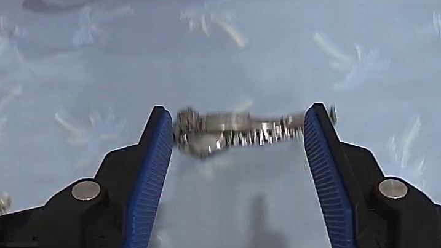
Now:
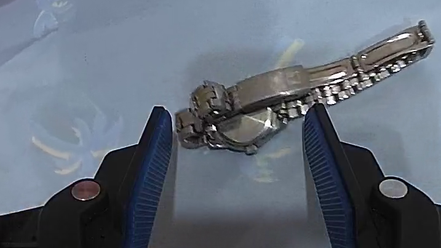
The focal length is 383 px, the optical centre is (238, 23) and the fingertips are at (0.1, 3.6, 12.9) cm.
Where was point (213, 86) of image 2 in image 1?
[192, 111]
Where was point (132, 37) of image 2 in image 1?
[145, 69]
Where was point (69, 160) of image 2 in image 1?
[81, 135]
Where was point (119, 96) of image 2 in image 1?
[125, 105]
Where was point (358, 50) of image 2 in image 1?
[287, 115]
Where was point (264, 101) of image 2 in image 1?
[220, 129]
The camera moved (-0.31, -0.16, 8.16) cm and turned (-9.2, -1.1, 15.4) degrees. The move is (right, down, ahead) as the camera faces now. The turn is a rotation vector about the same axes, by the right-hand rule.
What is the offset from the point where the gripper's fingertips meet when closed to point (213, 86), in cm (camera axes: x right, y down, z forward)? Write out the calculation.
Match in image 1: (192, 111)
Lens distortion: too large to triangulate
Estimated depth ≈ 13.5 cm
Right of the camera = (x - centre x) * depth / focal length = (213 - 238) * 13.5 / 383 = -0.9 cm
Down from the camera = (y - centre y) * depth / focal length = (86 - 23) * 13.5 / 383 = 2.2 cm
From the fingertips = (right, down, depth) - fingertips = (-0.9, 2.2, 13.5) - (0.1, 3.6, 12.9) = (-1.0, -1.4, 0.6) cm
Between the fingers? maybe
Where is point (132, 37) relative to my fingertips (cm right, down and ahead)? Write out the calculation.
Match in image 1: (145, 69)
Lens distortion: small
Corrected for the turn = (145, 69) rotated by (9.2, 1.1, -15.4) degrees = (161, 30)
Disparity in x = 161 - 132 = 29 px
Pixels from centre = 161 - 238 = -77 px
Depth = (focal length * move right - pixels from centre * move ahead) / disparity = (383 * (-0.31) - (-77) * 8.16) / 29 = (-118.73 - (-628.32)) / 29 = 509.59 / 29 = 17.6 cm
Right of the camera = (x - centre x) * depth / focal length = (132 - 238) * 17.6 / 383 = -4.9 cm
Down from the camera = (y - centre y) * depth / focal length = (37 - 23) * 17.6 / 383 = 0.6 cm
From the fingertips = (right, down, depth) - fingertips = (-4.9, 0.6, 17.6) - (0.1, 3.6, 12.9) = (-5.0, -3.0, 4.7) cm
Between the fingers? no
